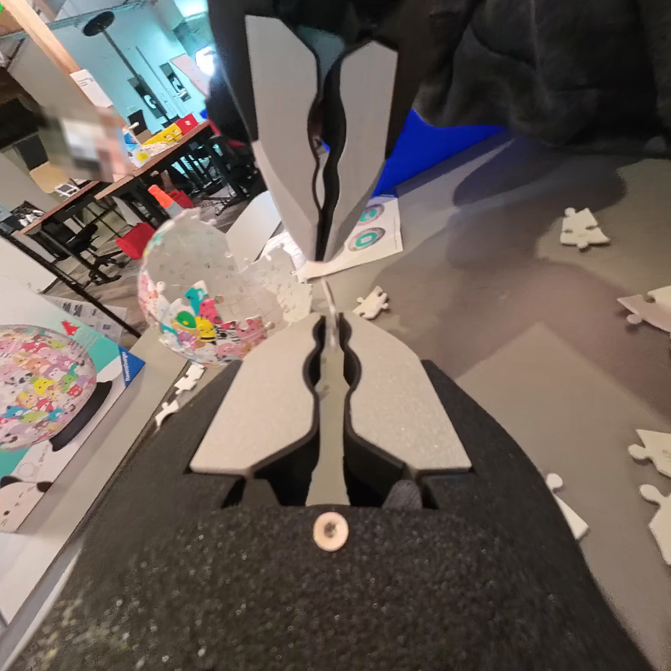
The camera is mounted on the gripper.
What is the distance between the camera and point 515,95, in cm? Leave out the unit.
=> 22.4
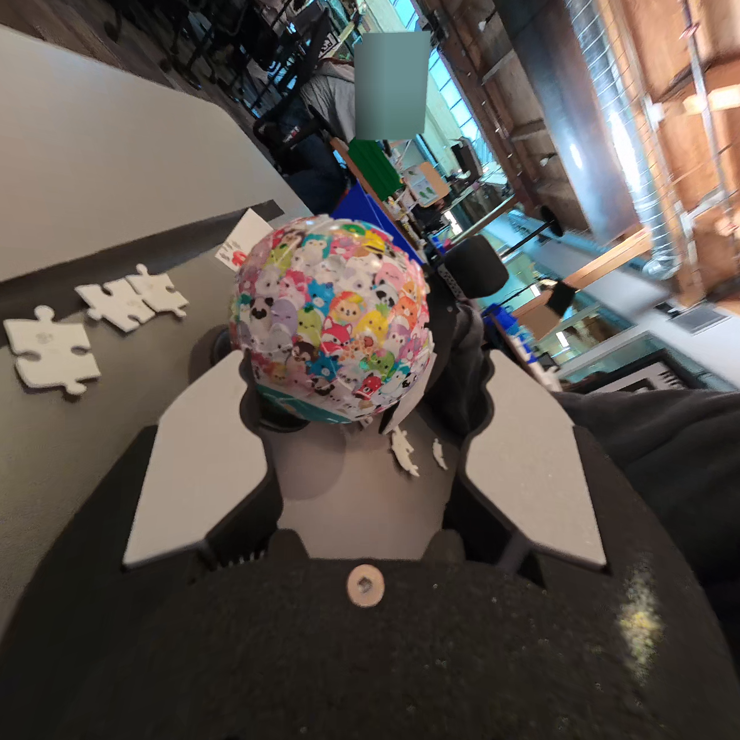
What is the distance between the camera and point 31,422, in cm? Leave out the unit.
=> 11.4
